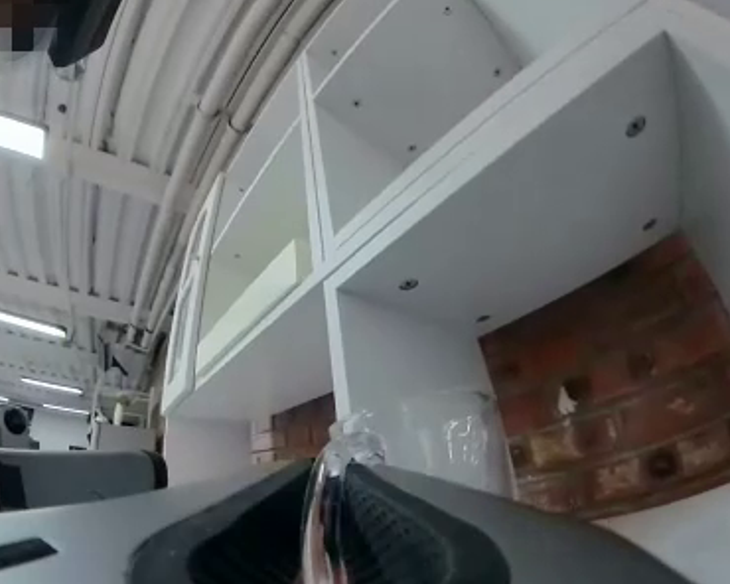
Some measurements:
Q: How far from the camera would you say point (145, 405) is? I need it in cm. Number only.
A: 266
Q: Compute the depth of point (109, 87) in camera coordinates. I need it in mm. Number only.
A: 1157
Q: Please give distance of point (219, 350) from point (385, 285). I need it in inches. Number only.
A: 11
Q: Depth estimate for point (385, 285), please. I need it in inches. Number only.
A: 9
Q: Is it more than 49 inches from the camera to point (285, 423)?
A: nope
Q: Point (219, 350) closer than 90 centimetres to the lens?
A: yep
